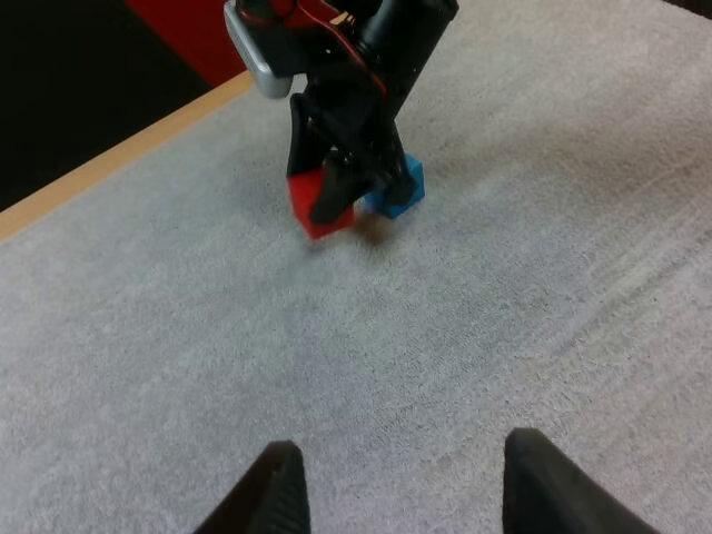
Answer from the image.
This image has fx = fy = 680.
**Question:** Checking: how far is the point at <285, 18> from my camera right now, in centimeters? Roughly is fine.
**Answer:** 43

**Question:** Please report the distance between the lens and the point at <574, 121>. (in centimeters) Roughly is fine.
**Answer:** 62

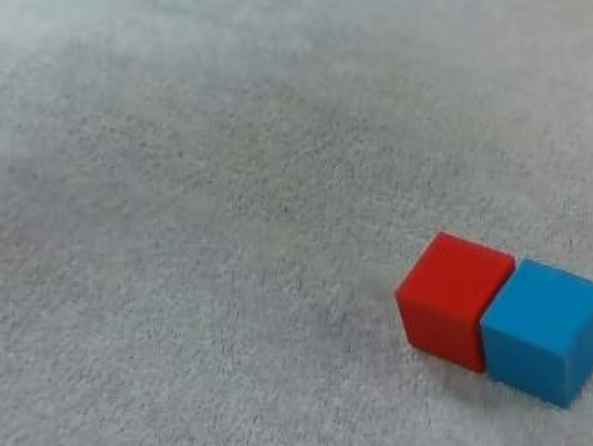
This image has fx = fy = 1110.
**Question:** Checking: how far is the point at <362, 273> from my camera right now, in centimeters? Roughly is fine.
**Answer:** 55

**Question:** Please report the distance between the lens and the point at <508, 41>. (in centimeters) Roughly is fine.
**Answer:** 64

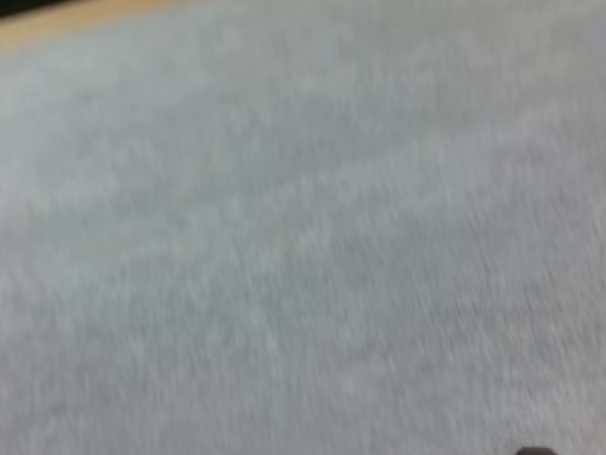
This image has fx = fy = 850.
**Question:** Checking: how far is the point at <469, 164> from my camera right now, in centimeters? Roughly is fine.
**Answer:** 47

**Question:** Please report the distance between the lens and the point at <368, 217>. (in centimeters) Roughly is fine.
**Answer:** 45

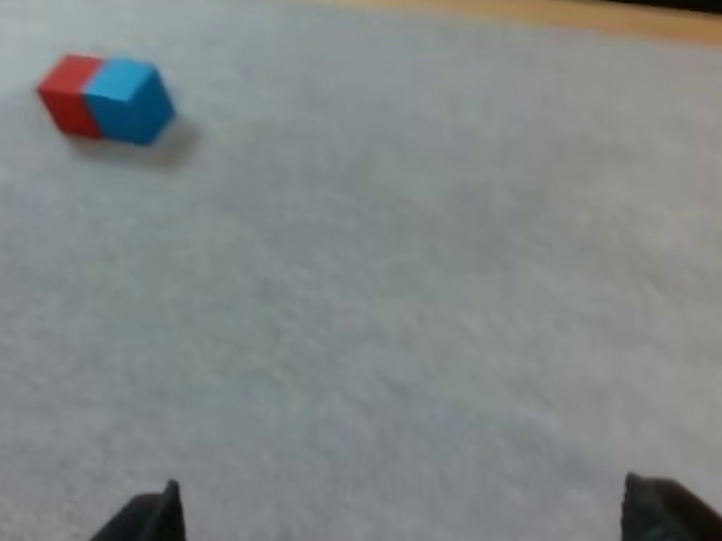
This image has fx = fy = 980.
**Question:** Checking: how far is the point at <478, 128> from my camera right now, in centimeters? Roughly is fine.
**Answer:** 63

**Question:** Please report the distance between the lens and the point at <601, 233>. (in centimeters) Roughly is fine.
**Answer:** 55

